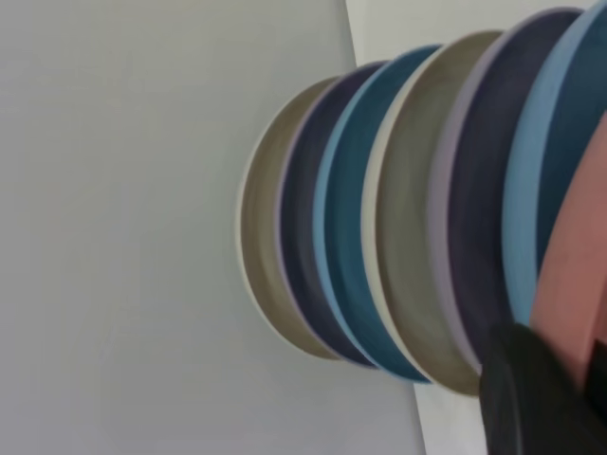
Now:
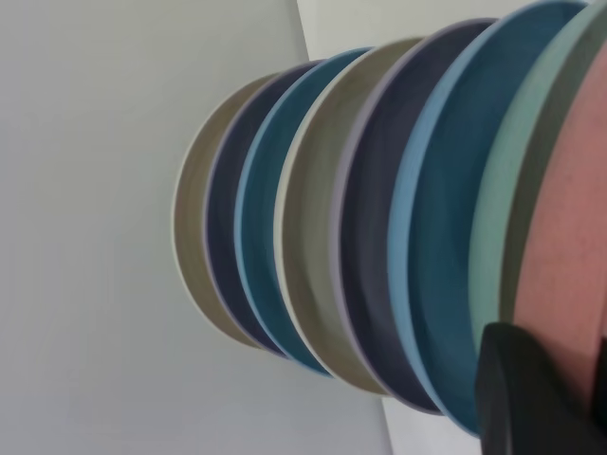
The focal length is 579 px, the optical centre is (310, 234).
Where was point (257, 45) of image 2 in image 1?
[302, 52]
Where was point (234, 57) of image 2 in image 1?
[280, 63]
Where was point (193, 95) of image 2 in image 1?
[241, 100]
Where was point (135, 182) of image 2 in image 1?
[183, 188]
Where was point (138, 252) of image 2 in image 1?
[187, 261]
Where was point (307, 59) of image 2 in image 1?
[352, 66]
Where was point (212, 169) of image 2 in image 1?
[284, 170]
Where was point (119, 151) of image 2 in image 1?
[169, 156]
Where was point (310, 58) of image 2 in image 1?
[356, 65]
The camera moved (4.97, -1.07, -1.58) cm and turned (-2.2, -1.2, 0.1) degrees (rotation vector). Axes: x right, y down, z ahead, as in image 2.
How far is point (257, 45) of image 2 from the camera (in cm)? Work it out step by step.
In image 1: (302, 52)
Lens distortion: small
With the camera's turn undone = (302, 52) rotated by (2.2, 1.2, -0.1) degrees = (314, 27)
Shift in x = 314 - 257 = 57 px
Pixels from centre = 314 - 310 = 4 px
Depth = (focal length × move right - pixels from centre × move ahead) / shift = (579 × 4.97 - 4 × (-1.58)) / 57 = (2877.63 - (-6.32)) / 57 = 2883.95 / 57 = 50.6 cm
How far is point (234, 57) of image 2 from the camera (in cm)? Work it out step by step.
In image 1: (280, 63)
Lens distortion: small
With the camera's turn undone = (280, 63) rotated by (2.2, 1.2, -0.1) degrees = (292, 39)
Shift in x = 292 - 234 = 58 px
Pixels from centre = 292 - 310 = -18 px
Depth = (focal length × move right - pixels from centre × move ahead) / shift = (579 × 4.97 - (-18) × (-1.58)) / 58 = (2877.63 - 28.44) / 58 = 2849.19 / 58 = 49.1 cm
